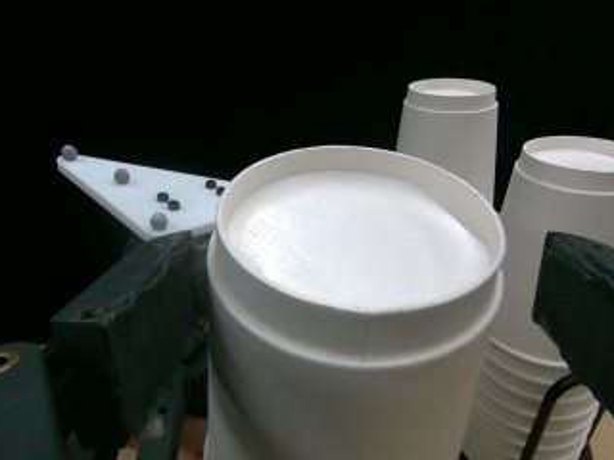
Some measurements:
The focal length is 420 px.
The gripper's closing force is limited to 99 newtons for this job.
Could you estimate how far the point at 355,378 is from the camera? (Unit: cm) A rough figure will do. 8 centimetres.
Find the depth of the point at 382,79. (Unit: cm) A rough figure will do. 113 centimetres.
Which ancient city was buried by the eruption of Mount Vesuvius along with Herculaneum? The Roman city of Pompeii was buried by the eruption.
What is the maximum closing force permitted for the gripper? 99 newtons.
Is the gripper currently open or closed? It is open.
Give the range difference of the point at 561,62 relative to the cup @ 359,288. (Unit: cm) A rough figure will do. 109 centimetres.
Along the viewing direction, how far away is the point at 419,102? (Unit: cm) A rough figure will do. 27 centimetres.
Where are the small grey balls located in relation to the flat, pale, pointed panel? The small grey balls are on the flat, pale, pointed panel.
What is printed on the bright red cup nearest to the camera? The nearest cup is white, not red.
